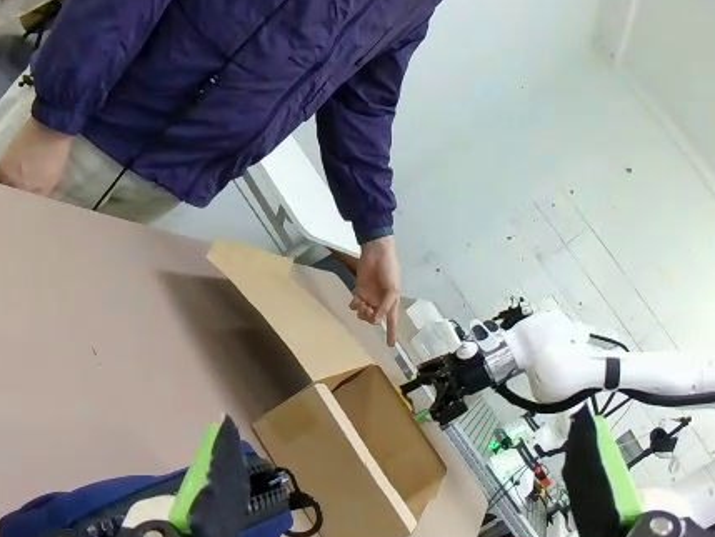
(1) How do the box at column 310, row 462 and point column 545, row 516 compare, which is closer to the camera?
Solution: box at column 310, row 462
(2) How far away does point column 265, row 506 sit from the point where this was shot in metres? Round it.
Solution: 0.4
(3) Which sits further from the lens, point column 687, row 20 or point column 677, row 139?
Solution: point column 677, row 139
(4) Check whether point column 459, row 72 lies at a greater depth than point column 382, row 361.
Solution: yes
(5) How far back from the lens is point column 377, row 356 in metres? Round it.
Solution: 1.2
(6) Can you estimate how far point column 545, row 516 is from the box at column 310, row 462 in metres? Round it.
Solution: 2.1
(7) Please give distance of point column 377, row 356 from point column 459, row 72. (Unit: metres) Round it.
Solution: 2.2
